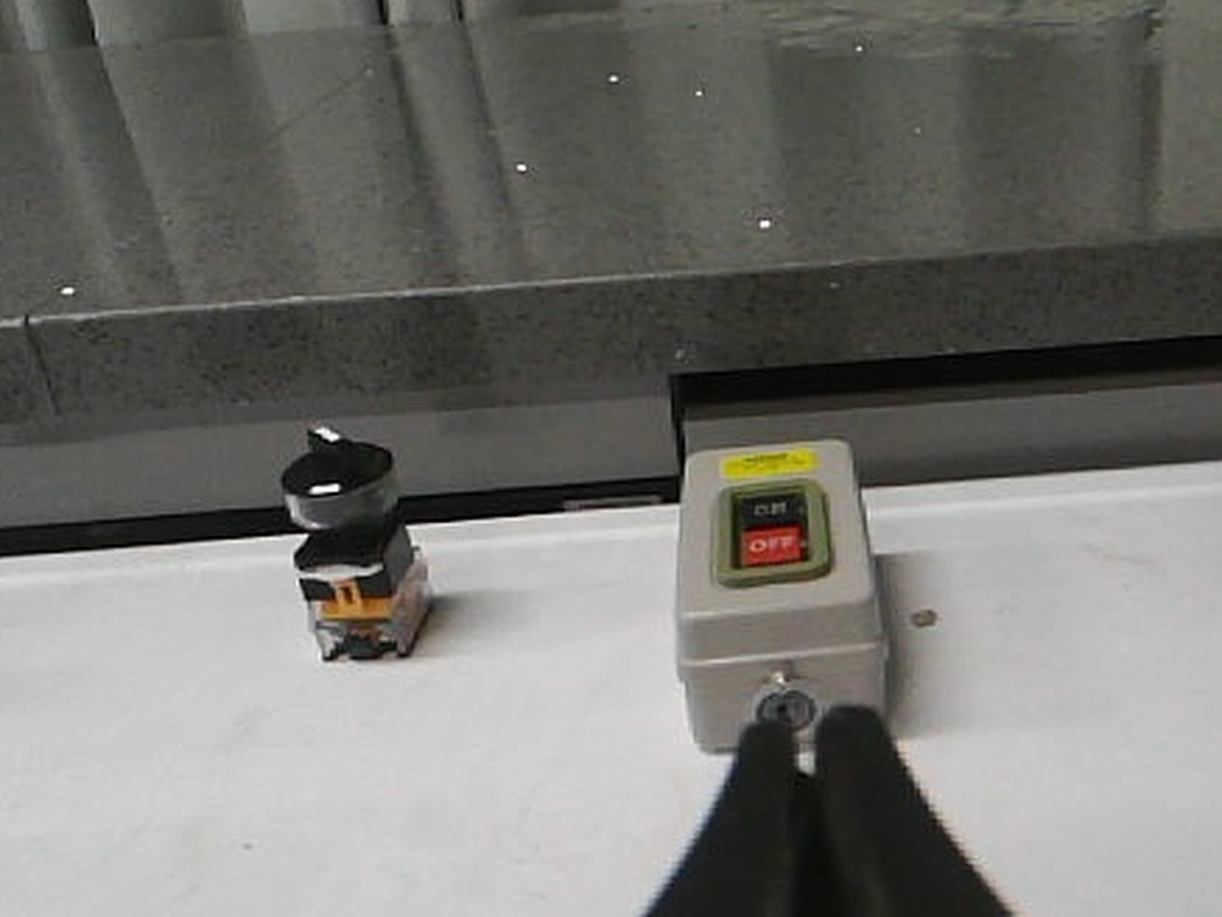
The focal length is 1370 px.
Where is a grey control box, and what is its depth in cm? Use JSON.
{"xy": [781, 613], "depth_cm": 37.5}
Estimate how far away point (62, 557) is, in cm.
53.0
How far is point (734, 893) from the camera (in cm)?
8.3
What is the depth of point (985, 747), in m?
0.392
